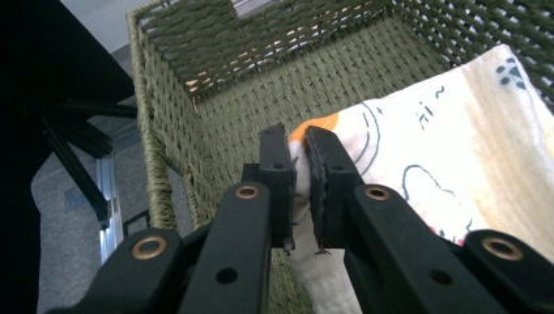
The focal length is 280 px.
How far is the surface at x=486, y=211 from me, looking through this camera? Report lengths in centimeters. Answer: 11.6
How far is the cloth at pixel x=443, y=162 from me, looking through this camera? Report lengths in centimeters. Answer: 12.8
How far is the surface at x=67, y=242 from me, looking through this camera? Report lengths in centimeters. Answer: 107.6
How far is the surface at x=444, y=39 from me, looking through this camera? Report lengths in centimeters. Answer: 26.0
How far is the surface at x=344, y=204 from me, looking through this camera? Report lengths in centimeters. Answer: 8.2
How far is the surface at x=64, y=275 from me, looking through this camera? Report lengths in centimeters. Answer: 101.2
